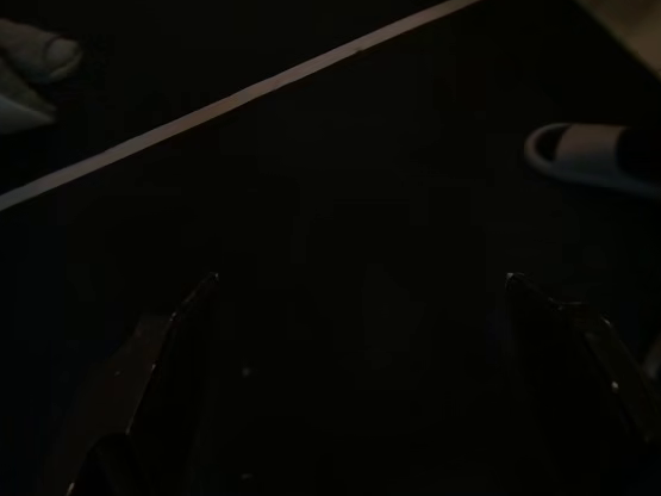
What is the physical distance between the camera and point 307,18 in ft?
2.685

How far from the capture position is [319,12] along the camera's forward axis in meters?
0.825

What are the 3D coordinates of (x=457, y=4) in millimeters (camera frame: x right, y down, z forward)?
(219, -419, 825)

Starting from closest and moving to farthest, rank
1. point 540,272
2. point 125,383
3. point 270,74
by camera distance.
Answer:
point 125,383, point 540,272, point 270,74

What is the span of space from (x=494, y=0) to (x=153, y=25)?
0.585 metres

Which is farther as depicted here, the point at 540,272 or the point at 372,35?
the point at 372,35

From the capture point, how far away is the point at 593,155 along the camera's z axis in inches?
24.71

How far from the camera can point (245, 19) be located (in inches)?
32.36

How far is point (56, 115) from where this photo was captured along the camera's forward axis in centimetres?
74.5

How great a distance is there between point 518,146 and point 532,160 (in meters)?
0.033

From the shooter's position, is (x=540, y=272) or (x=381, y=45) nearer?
(x=540, y=272)

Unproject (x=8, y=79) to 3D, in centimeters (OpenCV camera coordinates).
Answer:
(-43.4, -22.8, 65.8)

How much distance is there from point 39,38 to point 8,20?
0.065 m

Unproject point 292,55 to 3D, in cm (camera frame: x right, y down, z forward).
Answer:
(-6.1, -31.2, 78.5)

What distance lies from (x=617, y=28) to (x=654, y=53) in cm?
7.3

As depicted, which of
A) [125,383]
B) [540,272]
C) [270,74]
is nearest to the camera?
[125,383]

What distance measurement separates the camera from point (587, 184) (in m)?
0.659

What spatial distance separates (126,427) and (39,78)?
0.867m

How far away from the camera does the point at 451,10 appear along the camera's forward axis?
2.686 feet

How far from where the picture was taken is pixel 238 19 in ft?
2.698

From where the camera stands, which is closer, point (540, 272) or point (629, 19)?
point (540, 272)

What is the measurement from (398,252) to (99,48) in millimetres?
602

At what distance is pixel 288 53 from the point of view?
2.584 feet
